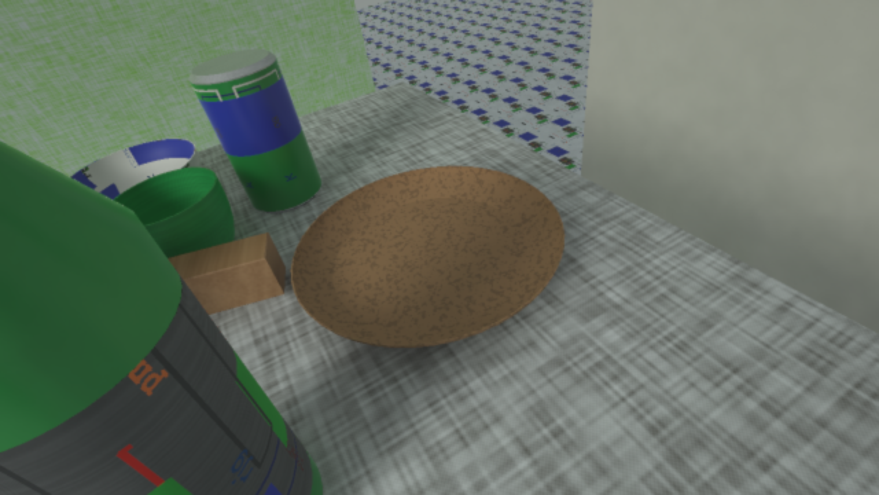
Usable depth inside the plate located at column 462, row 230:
1.6 cm
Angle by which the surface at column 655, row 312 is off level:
0°
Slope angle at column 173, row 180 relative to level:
89°
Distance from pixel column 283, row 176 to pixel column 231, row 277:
11.2 cm
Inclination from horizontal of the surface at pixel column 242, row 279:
90°
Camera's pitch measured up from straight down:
51°
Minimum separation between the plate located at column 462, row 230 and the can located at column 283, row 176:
5.1 cm
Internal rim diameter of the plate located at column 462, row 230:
18.2 cm
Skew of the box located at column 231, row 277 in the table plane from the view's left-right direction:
14°
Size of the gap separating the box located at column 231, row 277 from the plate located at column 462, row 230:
1.2 cm
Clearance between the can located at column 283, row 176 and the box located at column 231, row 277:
7.5 cm
